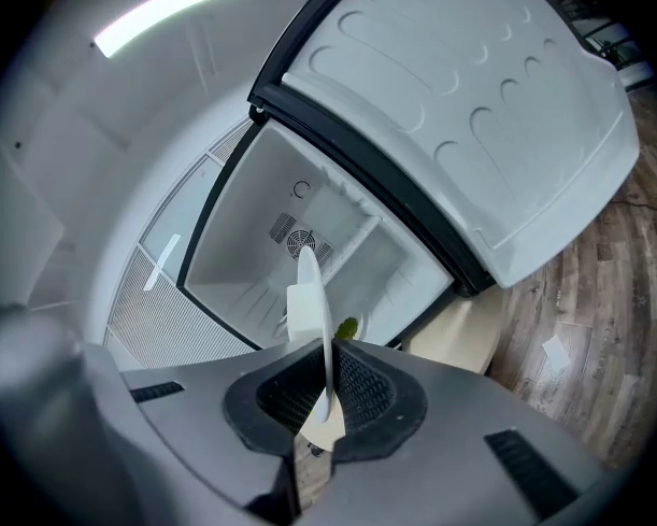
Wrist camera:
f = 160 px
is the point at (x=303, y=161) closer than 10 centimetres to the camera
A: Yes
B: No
B

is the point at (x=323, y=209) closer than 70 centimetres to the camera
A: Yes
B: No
A

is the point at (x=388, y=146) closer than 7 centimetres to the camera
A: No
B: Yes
A

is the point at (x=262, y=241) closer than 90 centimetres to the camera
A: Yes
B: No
A

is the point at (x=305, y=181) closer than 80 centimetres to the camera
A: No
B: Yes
B

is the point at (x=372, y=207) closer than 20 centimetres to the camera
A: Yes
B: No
B

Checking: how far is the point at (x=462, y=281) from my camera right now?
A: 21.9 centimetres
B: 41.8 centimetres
A

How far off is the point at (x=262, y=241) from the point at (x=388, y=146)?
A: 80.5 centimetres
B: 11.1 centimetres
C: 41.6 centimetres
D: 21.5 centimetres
C

